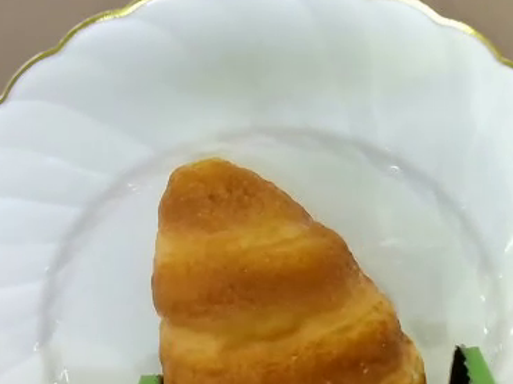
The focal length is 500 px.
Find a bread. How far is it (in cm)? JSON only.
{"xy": [283, 368], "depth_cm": 10.9}
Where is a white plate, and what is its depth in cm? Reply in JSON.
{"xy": [491, 173], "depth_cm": 12.8}
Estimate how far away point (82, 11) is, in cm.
12.3
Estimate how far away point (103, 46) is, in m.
0.11
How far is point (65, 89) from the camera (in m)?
0.12
